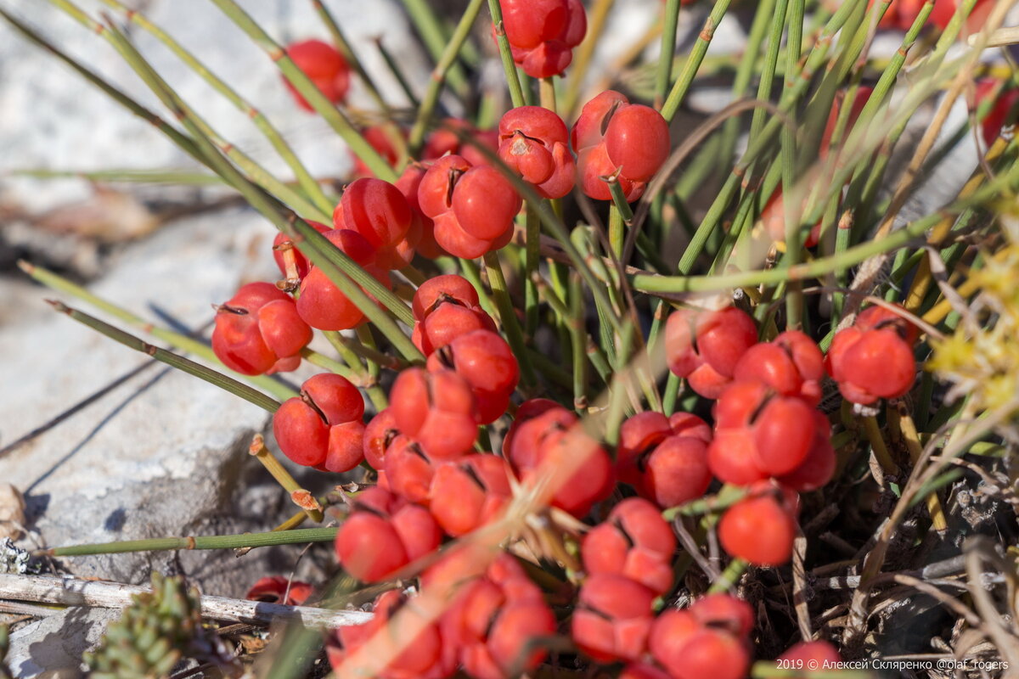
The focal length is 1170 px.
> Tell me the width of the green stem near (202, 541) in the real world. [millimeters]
1 mm
